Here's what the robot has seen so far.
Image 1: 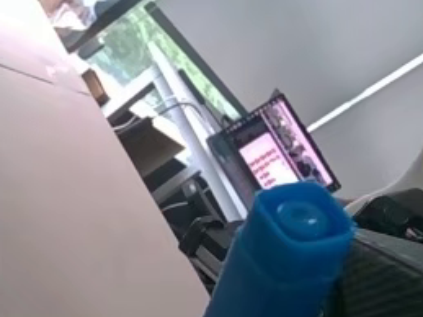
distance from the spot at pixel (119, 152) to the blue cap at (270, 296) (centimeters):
58
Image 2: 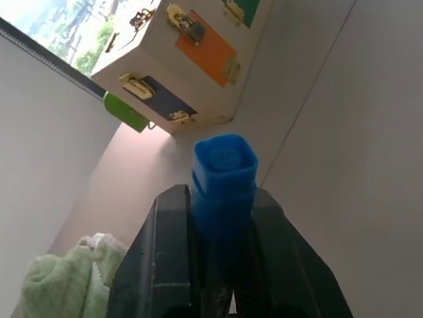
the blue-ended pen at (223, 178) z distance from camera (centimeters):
7
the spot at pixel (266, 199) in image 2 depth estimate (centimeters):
8
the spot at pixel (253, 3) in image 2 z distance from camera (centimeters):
42
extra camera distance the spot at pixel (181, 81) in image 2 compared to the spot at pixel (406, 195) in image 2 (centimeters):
14
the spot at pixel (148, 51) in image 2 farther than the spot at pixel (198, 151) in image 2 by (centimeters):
27
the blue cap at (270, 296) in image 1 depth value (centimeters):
9
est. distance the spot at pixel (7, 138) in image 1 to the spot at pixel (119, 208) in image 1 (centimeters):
15
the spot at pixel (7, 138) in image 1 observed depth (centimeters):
42
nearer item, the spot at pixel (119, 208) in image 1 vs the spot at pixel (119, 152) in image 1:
spot at pixel (119, 208) in image 1
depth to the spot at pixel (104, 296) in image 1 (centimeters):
42
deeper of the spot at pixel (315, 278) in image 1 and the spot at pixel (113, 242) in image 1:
spot at pixel (113, 242) in image 1
